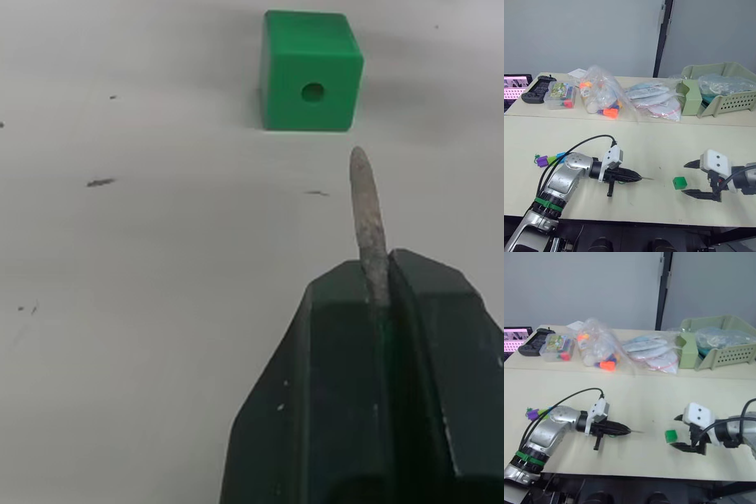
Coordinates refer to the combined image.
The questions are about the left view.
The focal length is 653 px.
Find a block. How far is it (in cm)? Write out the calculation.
Position in the image: (312, 73)
Endpoints: (308, 130), (314, 12)
Size in the image = √((314 − 308)² + (130 − 12)²) = 118 px
Physical size ≈ 3.9 cm
Depth = focal length × physical size / size in the image = 653 × 3.9 / 118 = 21.6 cm
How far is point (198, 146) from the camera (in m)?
0.201
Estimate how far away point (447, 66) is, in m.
0.258
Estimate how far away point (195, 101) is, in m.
0.218
